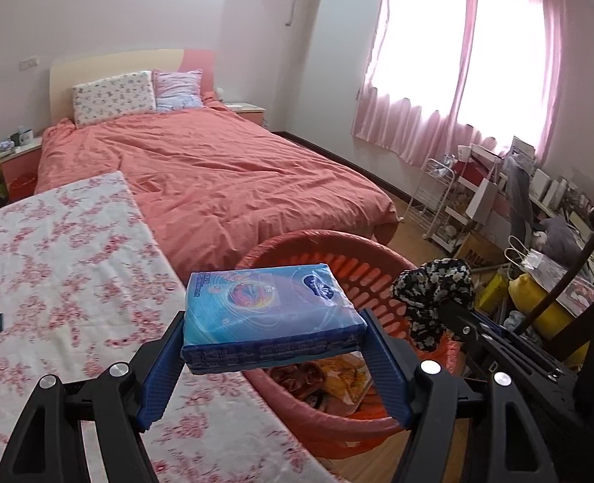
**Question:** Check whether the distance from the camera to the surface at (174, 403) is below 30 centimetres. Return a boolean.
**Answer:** True

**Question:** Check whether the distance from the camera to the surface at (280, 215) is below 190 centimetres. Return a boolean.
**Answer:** True

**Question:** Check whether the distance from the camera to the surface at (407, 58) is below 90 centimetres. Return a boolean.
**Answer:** False

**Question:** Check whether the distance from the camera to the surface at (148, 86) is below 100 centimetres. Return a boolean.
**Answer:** False

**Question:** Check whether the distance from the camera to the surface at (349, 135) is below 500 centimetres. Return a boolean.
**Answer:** True

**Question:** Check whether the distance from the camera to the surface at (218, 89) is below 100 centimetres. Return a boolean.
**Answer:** False

